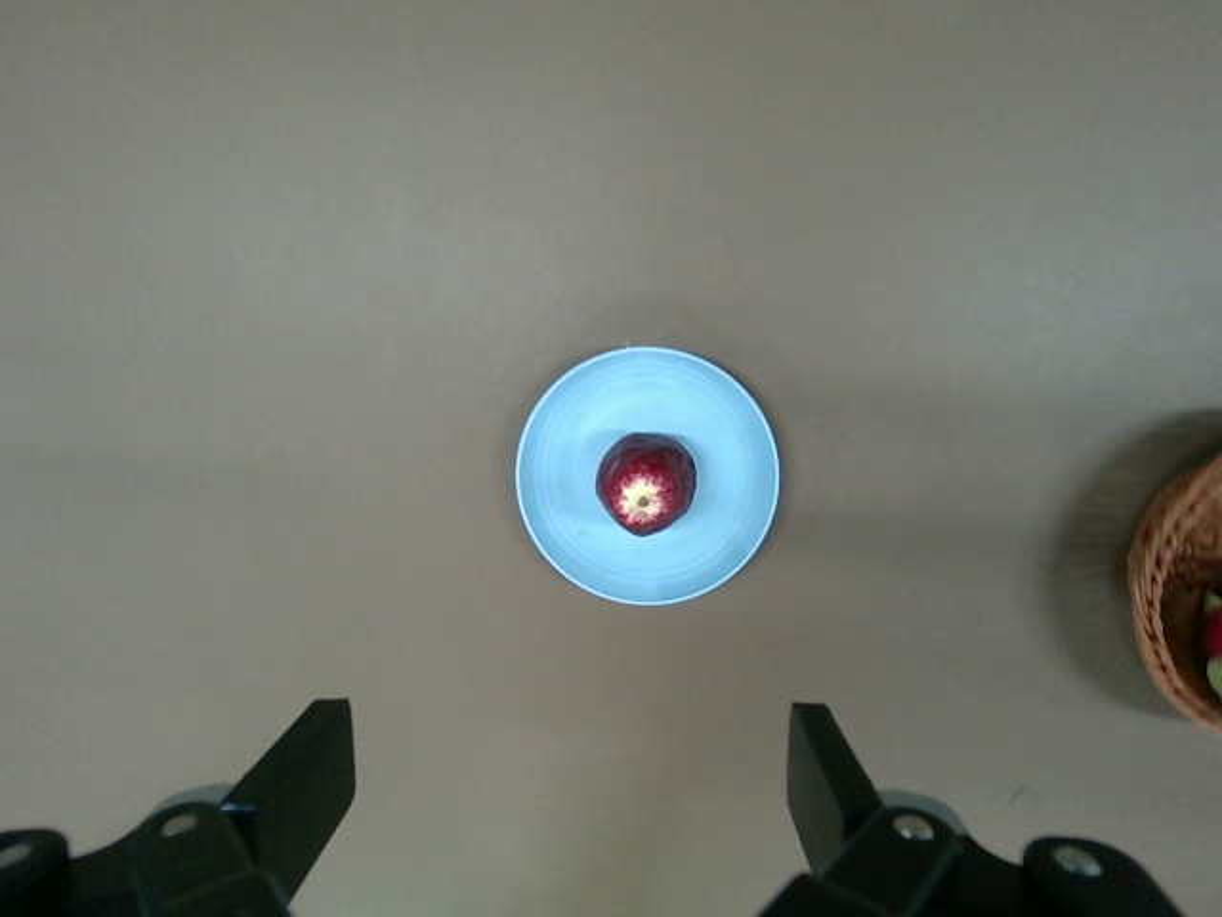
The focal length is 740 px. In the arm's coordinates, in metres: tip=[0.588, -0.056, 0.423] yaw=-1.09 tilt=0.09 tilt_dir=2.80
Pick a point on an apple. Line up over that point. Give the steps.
Apple: pixel (646, 472)
Where the gripper would land: (634, 484)
Error right in the image ≈ 0.007 m
Error up in the image ≈ 0.007 m
Image right, in the arm's axes = (cos(yaw), sin(yaw)) = (cos(-1.09), sin(-1.09)) = (0.462, -0.887)
Image up, in the arm's axes = (-sin(yaw), cos(yaw)) = (0.887, 0.462)
Move = error right * image right + error up * image up = 0.007 * (0.462, -0.887) + 0.007 * (0.887, 0.462) = (0.009, -0.003) m
Target = tip + move = (0.588, -0.056) + (0.009, -0.003) = (0.597, -0.059) m
Distance to move = sqrt(0.009^2 + (-0.003)^2) = 0.009 m
Lined up already (within 0.02 m)? 0.009 < 0.02, so yes
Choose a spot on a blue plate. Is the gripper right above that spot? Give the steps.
Blue plate: pixel (634, 390)
Where the gripper would land: (634, 484)
Error right in the image ≈ -0.003 m
Error up in the image ≈ 0.060 m
Image right, in the arm's axes = (cos(yaw), sin(yaw)) = (cos(-1.09), sin(-1.09)) = (0.462, -0.887)
Image up, in the arm's axes = (-sin(yaw), cos(yaw)) = (0.887, 0.462)
Move = error right * image right + error up * image up = -0.003 * (0.462, -0.887) + 0.060 * (0.887, 0.462) = (0.052, 0.030) m
Target = tip + move = (0.588, -0.056) + (0.052, 0.030) = (0.640, -0.026) m
Distance to move = sqrt(0.052^2 + 0.030^2) = 0.060 m
Lined up (within 0.02 m)? 0.060 >= 0.02, so no
